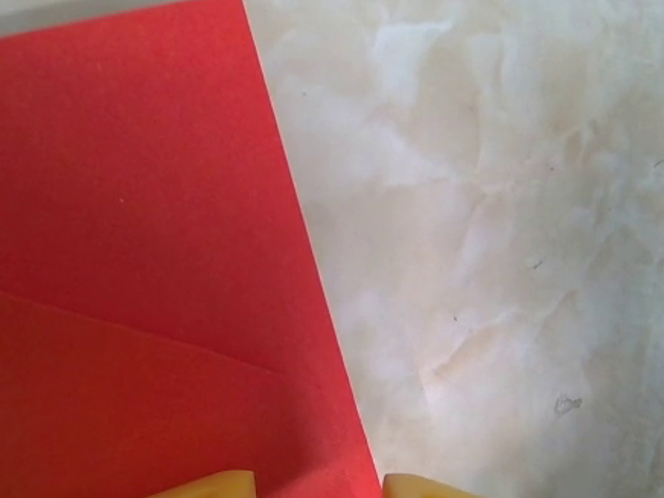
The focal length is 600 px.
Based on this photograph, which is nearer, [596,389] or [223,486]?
[223,486]

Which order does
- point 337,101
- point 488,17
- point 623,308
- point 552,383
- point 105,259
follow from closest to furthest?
1. point 105,259
2. point 337,101
3. point 488,17
4. point 552,383
5. point 623,308

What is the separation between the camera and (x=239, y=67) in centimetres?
8.4

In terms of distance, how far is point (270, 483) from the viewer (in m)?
0.092

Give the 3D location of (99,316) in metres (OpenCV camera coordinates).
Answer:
(-0.029, 0.008, 0.074)

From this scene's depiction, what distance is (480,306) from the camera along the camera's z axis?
0.131 meters

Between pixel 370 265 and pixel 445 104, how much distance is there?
36 millimetres

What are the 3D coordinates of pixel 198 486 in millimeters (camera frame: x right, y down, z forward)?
(-18, 33, 81)

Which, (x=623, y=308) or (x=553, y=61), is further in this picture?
(x=623, y=308)

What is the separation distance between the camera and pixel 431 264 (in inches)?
4.70

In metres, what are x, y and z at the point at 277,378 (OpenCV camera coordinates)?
(-0.008, 0.020, 0.092)

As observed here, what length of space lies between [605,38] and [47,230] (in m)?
0.146

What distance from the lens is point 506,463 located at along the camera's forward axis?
5.65 inches

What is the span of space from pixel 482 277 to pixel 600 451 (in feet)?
0.280

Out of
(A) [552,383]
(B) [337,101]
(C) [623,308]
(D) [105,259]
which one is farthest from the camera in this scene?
(C) [623,308]

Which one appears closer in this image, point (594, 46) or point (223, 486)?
point (223, 486)

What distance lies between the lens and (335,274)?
0.338 feet

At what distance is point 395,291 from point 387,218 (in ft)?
0.046

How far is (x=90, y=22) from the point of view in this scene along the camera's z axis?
7.2 centimetres

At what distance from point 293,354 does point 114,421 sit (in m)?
0.029

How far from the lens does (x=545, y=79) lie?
141 millimetres

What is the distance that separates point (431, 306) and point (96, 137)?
7.3 centimetres

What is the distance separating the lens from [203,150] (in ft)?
0.267
